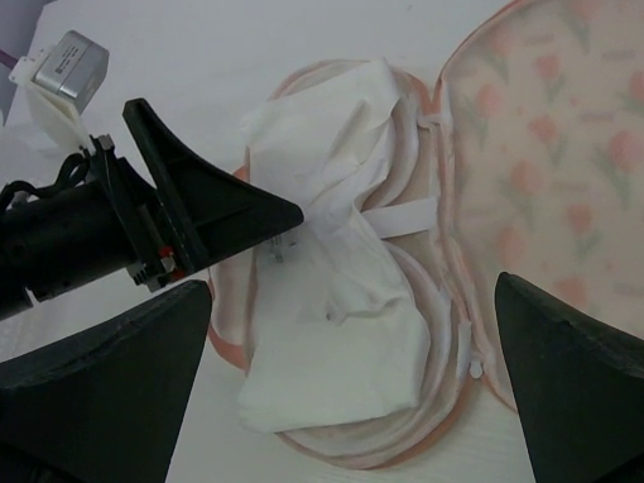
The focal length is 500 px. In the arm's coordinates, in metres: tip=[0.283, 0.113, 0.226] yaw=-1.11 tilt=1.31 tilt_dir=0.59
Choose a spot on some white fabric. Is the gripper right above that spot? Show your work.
White fabric: at (342, 340)
Where the gripper would land: (507, 365)
Offset right in the picture: about -0.102 m
Offset up in the picture: about 0.020 m
Picture right, in the arm's axes = (cos(yaw), sin(yaw)) = (cos(-1.11), sin(-1.11)) = (0.445, -0.896)
Picture up, in the arm's axes = (-sin(yaw), cos(yaw)) = (0.896, 0.445)
Move = offset right * picture right + offset up * picture up = -0.102 * (0.445, -0.896) + 0.020 * (0.896, 0.445) = (-0.027, 0.100) m
Goal = tip + move = (0.283, 0.113) + (-0.027, 0.100) = (0.256, 0.213) m
Length of the move = sqrt((-0.027)^2 + 0.100^2) = 0.104 m
Lined up (within 0.02 m)? 0.104 >= 0.02, so no
